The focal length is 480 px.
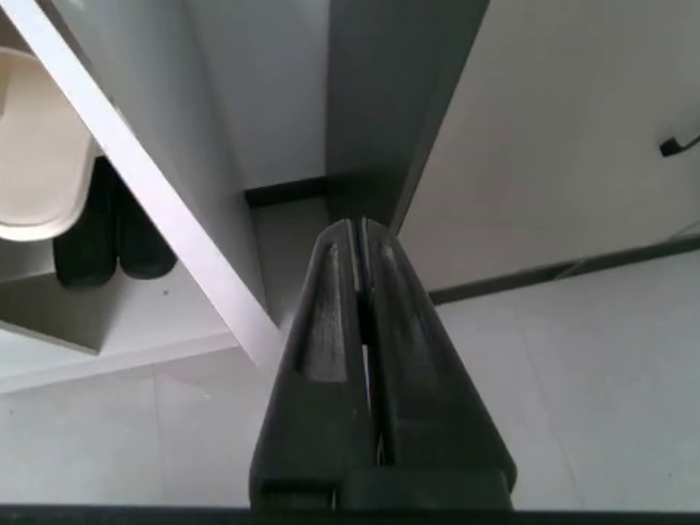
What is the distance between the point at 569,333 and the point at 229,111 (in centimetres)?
81.6

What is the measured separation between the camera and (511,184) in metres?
0.46

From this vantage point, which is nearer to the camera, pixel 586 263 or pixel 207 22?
pixel 207 22

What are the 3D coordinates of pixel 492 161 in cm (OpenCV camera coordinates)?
(11.6, -8.4, 39.9)

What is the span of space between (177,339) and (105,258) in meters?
0.26

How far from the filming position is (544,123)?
36.2cm

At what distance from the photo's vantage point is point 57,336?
0.79 meters

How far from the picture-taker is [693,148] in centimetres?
49.3

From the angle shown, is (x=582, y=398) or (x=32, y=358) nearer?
(x=32, y=358)

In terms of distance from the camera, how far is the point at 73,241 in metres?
0.58

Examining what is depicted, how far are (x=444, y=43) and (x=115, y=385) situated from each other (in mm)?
930

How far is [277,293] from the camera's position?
995mm

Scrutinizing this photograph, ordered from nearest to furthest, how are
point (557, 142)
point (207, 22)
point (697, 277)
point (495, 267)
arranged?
point (557, 142), point (207, 22), point (495, 267), point (697, 277)

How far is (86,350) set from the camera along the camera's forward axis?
753 millimetres

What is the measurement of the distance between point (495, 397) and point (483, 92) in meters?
0.81

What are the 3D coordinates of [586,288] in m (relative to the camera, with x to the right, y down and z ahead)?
(0.514, 0.055, 1.065)

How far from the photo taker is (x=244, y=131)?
0.77m

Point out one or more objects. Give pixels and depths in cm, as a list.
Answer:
- white slippers (25,146): 36.0 cm
- black slippers (115,239): 59.8 cm
